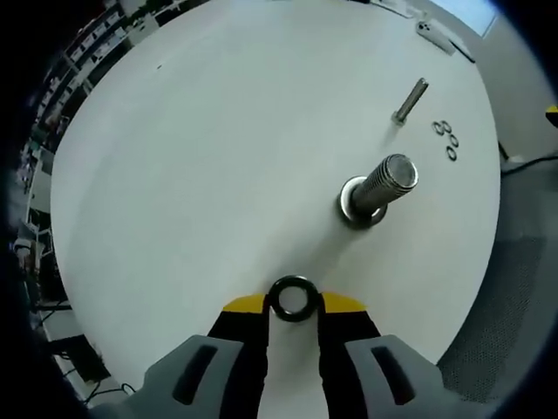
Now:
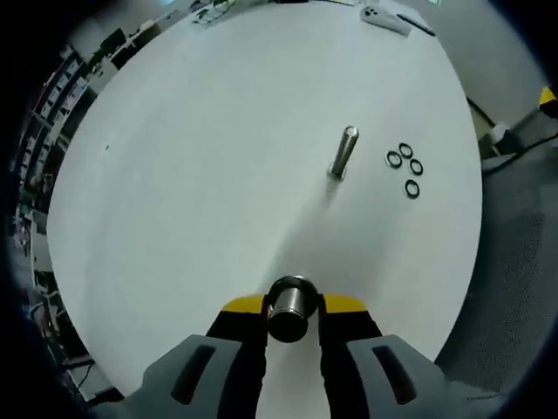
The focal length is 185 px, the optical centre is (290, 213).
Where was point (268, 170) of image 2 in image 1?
[340, 105]
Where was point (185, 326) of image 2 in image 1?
[207, 239]
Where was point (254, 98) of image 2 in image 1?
[326, 56]
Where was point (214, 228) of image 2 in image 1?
[280, 135]
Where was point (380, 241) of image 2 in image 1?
[427, 186]
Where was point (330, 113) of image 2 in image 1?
[390, 85]
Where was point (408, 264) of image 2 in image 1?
[446, 215]
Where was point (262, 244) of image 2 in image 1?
[329, 157]
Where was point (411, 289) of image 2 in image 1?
[448, 240]
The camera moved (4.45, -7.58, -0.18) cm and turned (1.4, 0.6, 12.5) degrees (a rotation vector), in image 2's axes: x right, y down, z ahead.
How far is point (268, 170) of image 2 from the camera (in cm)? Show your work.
Same point in image 1: (340, 105)
Lens distortion: too large to triangulate
Estimated depth ≈ 16.6 cm
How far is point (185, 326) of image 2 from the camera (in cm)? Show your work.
Same point in image 1: (207, 239)
Lens distortion: too large to triangulate
Estimated depth ≈ 14.0 cm
